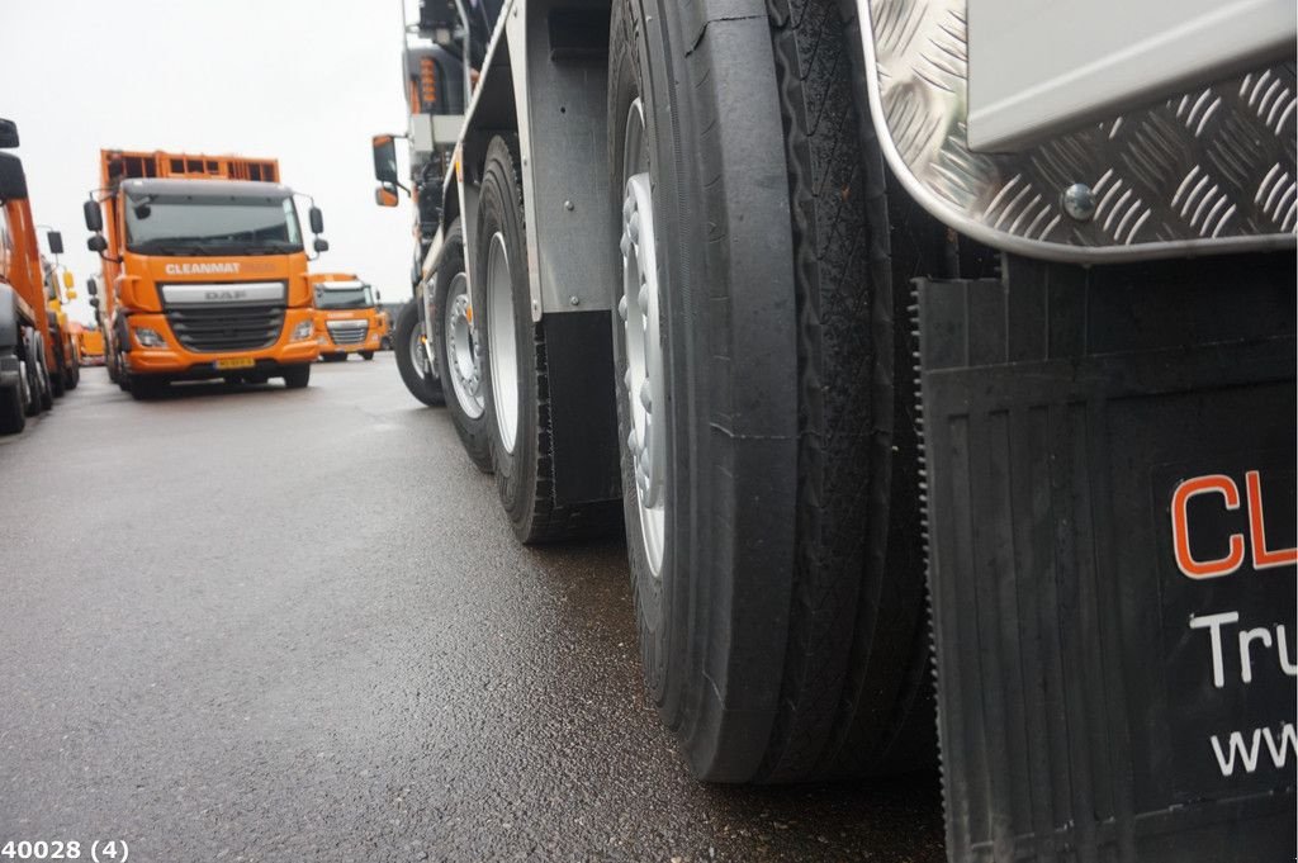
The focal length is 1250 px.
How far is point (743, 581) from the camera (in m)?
2.121
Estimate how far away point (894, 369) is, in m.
2.078
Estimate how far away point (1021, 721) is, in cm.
197.6
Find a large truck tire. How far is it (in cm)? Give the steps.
Location: (520, 366)
Edge pixels: (488, 145), (546, 541)
Size in pixels = √((546 - 488)² + (541 - 145)²) = 400 px
Real size ≈ 100.0 cm
Distance from the camera = focal length · real size / size in pixels = 1250 · 100.0 / 400 = 312.5 cm
